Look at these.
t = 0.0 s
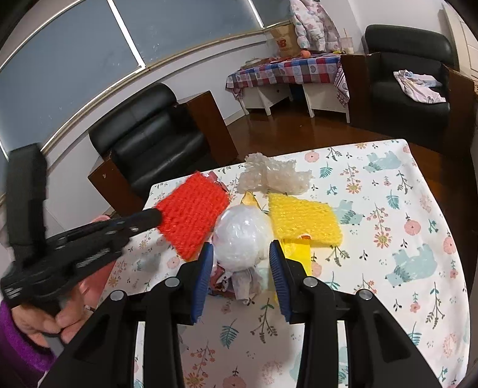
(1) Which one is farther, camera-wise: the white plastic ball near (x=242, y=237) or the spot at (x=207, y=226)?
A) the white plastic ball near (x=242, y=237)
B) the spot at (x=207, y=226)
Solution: B)
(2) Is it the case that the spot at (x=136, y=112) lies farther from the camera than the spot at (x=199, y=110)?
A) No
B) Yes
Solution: B)
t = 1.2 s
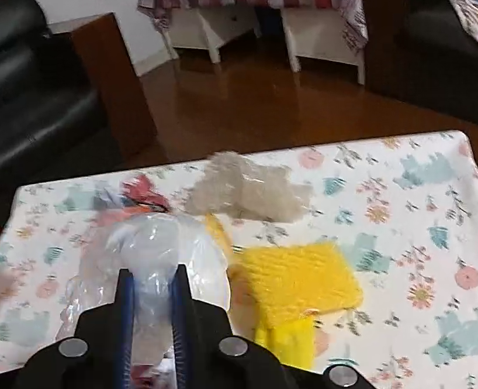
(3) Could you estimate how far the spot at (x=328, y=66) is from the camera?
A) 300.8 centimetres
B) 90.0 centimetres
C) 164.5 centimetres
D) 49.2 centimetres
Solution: C)
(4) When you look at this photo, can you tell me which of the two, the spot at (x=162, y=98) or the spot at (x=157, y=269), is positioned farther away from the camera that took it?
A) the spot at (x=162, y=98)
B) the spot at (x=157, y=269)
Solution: A)
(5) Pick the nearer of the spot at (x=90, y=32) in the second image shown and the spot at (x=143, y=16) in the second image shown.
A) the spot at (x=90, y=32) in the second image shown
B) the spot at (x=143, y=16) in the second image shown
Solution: A)
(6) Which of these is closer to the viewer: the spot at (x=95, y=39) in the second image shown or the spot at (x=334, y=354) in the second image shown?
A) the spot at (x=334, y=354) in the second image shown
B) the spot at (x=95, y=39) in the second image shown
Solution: A)
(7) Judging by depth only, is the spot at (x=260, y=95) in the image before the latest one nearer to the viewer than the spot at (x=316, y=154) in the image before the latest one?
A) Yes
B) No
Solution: B)
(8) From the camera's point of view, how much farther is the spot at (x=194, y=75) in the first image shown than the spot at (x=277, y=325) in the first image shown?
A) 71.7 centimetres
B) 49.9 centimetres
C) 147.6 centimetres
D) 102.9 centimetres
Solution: C)
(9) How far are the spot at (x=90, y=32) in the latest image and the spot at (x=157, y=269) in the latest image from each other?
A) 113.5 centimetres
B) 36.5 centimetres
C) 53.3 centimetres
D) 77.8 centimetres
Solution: A)
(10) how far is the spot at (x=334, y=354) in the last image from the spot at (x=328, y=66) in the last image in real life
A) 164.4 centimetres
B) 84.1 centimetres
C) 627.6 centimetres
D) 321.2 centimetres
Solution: A)
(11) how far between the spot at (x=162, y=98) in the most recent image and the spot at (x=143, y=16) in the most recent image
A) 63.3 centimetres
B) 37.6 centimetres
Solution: A)
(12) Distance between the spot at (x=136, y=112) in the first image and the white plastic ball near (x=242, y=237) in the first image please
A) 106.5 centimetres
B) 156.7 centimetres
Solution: B)
